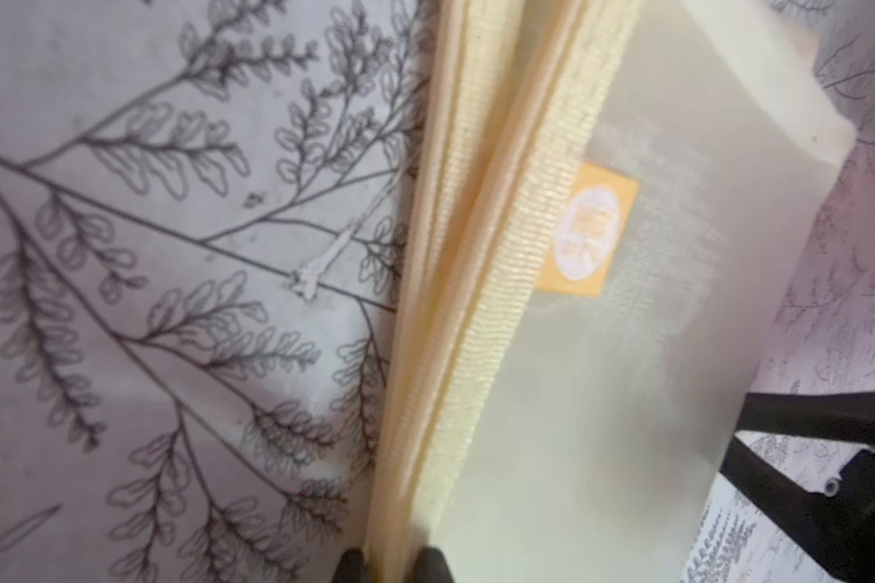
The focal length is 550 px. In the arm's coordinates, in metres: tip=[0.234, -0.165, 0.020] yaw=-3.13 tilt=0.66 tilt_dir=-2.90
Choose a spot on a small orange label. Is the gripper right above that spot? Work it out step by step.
Small orange label: pixel (601, 199)
Spot straight below the gripper: (399, 566)
Gap right in the picture ≈ 0.048 m
Gap up in the picture ≈ 0.053 m
Picture right, in the arm's axes = (cos(yaw), sin(yaw)) = (cos(-3.13), sin(-3.13)) = (-1.000, -0.012)
Picture up, in the arm's axes = (-sin(yaw), cos(yaw)) = (0.012, -1.000)
Move = gap right · picture right + gap up · picture up = 0.048 · (-1.000, -0.012) + 0.053 · (0.012, -1.000) = (-0.047, -0.054) m
Goal = tip + move = (0.234, -0.165) + (-0.047, -0.054) = (0.187, -0.219) m
Distance to move = √((-0.047)² + (-0.054)²) = 0.072 m
Lined up (within 0.02 m)? 0.072 ≥ 0.02, so no
